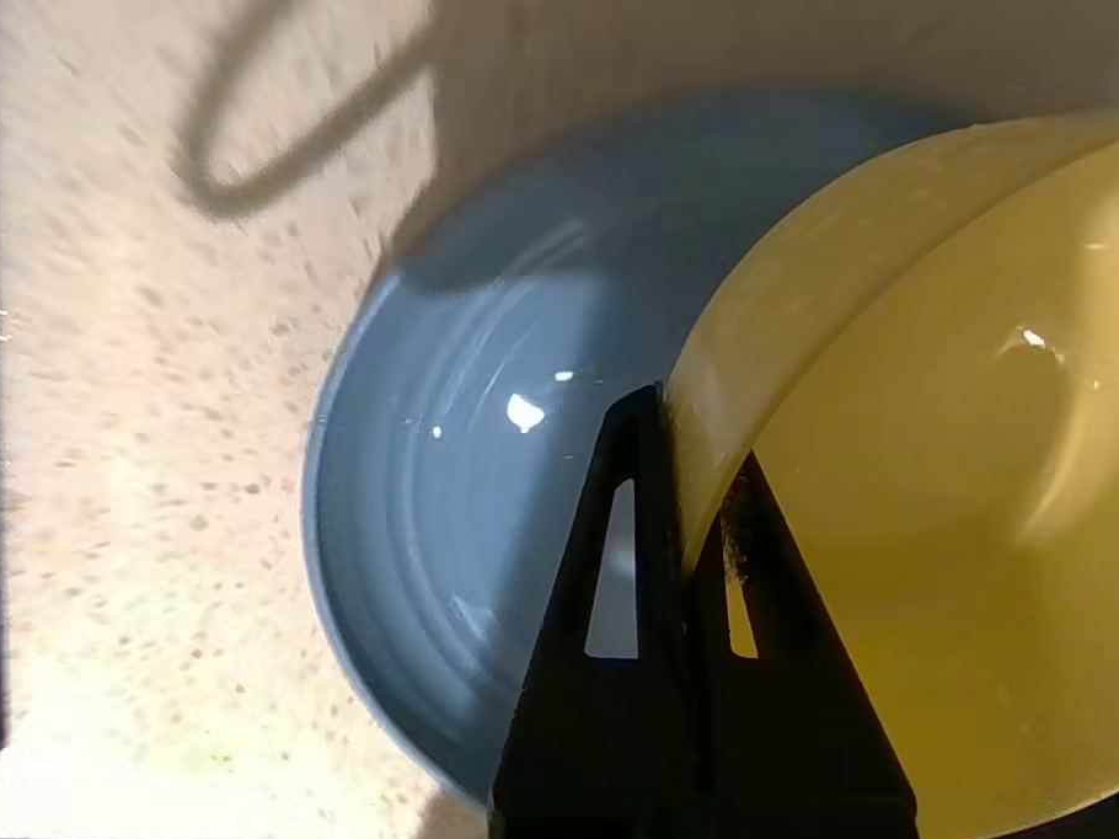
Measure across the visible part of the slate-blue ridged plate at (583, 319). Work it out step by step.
Physical size ≈ 15.6 cm
Edge pixels: (345, 668), (738, 95)
Size in pixels = √((738 − 345)² + (668 − 95)²) = 695 px
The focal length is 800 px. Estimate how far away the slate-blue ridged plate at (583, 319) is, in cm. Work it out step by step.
Depth = focal length × physical size ÷ size in pixels = 800 × 15.6 ÷ 695 = 18.0 cm
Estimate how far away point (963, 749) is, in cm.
15.4
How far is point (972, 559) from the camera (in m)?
0.166
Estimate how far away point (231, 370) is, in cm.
18.6
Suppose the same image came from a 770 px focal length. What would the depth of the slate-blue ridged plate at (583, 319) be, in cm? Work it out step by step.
Depth = focal length × physical size ÷ size in pixels = 770 × 15.6 ÷ 695 = 17.3 cm
